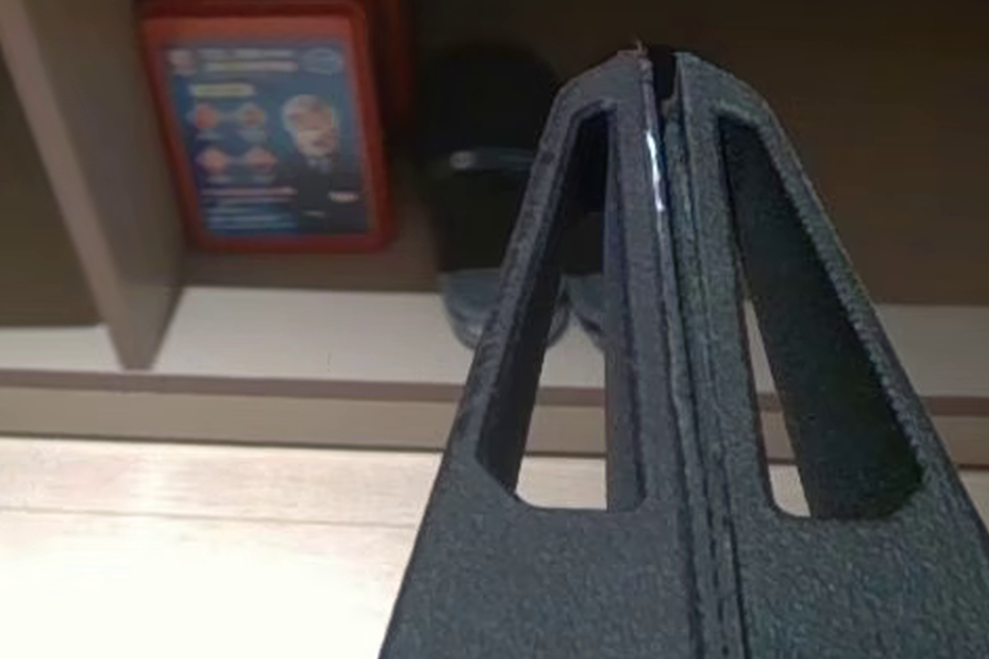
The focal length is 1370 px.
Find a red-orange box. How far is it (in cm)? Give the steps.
Location: (257, 32)
Opposite edges: (156, 106), (374, 88)
Size in pixels = √((374 - 156)² + (106 - 88)²) = 219 px
Actual size ≈ 13.6 cm
Depth = focal length · actual size / size in pixels = 1370 · 13.6 / 219 = 85.1 cm
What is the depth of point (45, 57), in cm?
69.4
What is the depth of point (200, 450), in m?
0.903
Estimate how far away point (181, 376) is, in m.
0.861
